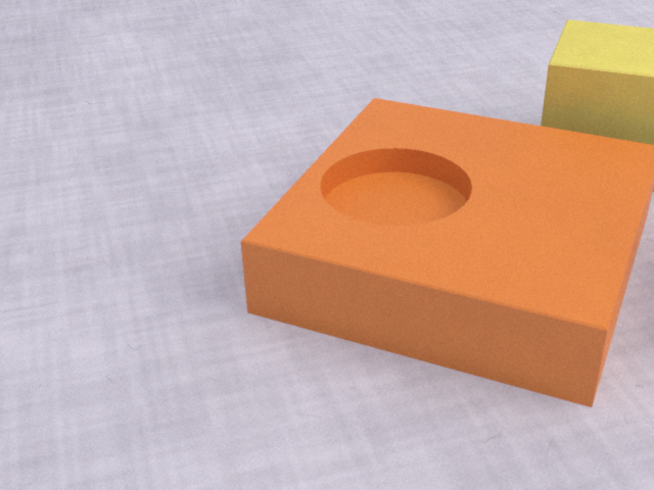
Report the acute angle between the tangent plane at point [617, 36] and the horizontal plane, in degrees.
0°
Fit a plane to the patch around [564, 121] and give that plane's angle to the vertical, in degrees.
0°
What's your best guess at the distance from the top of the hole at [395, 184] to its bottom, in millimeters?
9 millimeters
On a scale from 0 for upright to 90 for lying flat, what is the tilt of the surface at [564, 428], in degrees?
90°
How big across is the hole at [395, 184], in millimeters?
46 millimeters
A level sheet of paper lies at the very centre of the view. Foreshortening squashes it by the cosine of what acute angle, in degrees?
55°
